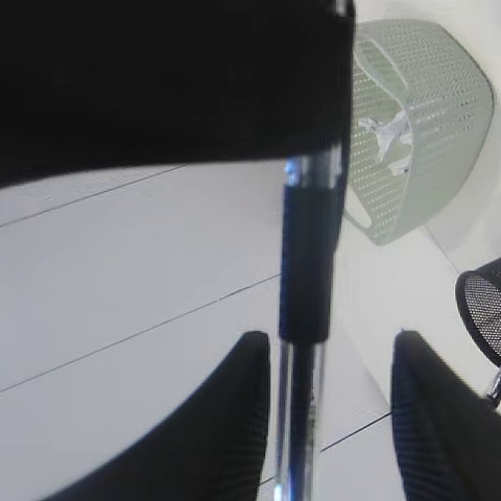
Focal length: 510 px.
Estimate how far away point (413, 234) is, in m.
0.665
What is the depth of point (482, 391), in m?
0.652
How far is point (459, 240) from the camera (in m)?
0.566
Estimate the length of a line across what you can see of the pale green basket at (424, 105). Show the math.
True size: about 19.3 cm
Opposite edges: (415, 228), (427, 21)
Size in pixels = sqrt((427 - 415)^2 + (228 - 21)^2) = 207 px
